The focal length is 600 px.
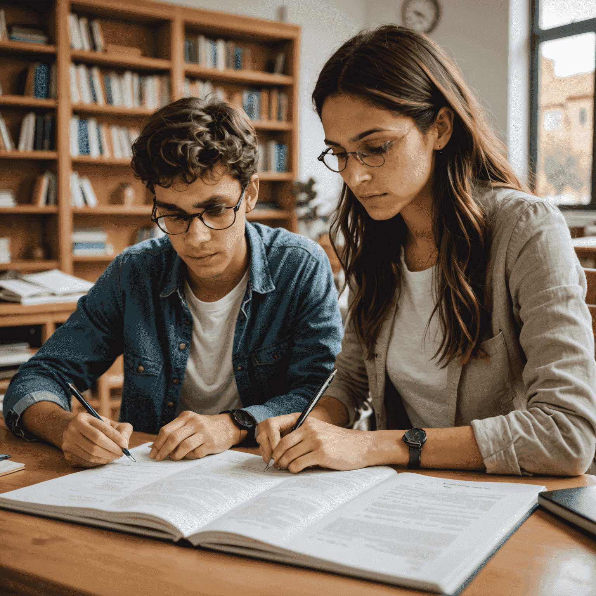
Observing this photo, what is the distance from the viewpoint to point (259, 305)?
1.40 m

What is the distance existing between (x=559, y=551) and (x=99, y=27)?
428cm

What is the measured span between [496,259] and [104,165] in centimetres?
383

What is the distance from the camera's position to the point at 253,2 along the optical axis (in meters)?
4.81

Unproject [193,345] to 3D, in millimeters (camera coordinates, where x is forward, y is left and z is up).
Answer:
(1415, 244, -110)

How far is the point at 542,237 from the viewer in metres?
0.99

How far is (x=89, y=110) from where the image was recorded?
4.07m

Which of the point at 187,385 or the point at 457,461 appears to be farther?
the point at 187,385

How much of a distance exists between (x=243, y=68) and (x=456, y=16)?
1735 millimetres

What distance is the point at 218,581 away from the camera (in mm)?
615

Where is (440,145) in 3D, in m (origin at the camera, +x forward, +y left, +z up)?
(1.12, -0.26, 0.28)

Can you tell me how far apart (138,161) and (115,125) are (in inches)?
130

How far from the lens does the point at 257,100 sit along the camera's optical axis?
477cm

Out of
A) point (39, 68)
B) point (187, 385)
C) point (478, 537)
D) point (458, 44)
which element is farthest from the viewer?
point (458, 44)

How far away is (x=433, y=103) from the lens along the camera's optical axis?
1.08m

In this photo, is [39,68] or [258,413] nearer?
[258,413]

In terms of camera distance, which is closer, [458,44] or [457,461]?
[457,461]

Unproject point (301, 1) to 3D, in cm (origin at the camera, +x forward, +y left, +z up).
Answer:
(508, -3, 249)

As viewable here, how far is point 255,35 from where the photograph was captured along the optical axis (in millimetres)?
4695

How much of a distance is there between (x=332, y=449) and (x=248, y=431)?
0.25 m

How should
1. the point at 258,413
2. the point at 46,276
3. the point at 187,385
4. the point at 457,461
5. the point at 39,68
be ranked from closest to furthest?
the point at 457,461, the point at 258,413, the point at 187,385, the point at 46,276, the point at 39,68

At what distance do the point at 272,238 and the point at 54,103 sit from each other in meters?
3.00

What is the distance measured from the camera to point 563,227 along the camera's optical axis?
3.32 ft
